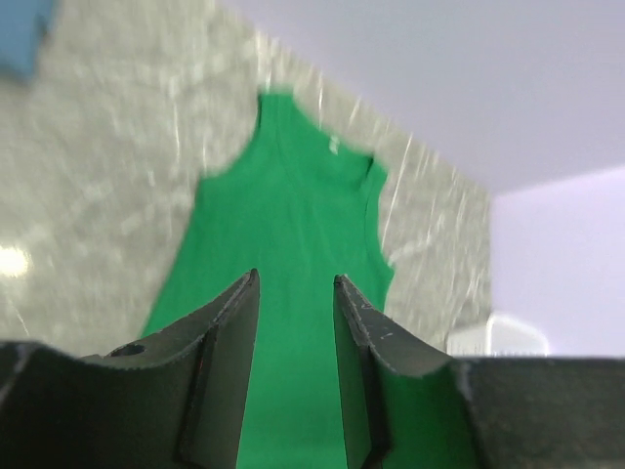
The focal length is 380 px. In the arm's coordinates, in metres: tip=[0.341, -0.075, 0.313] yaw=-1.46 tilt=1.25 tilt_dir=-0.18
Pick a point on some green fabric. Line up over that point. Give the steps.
Green fabric: pixel (291, 212)
Spot straight below the gripper: (105, 312)
Gap right in the picture ≈ 0.217 m
Gap up in the picture ≈ 0.150 m
Picture right, in the arm's axes = (cos(yaw), sin(yaw)) = (cos(-1.46), sin(-1.46)) = (0.111, -0.994)
Picture up, in the arm's axes = (-sin(yaw), cos(yaw)) = (0.994, 0.111)
Move = gap right × picture right + gap up × picture up = 0.217 × (0.111, -0.994) + 0.150 × (0.994, 0.111) = (0.173, -0.199) m
Target = tip + move = (0.341, -0.075) + (0.173, -0.199) = (0.514, -0.274) m
Length of the move = √(0.173² + (-0.199)²) = 0.264 m
Lined up before the move (within 0.02 m)? 0.264 ≥ 0.02, so no
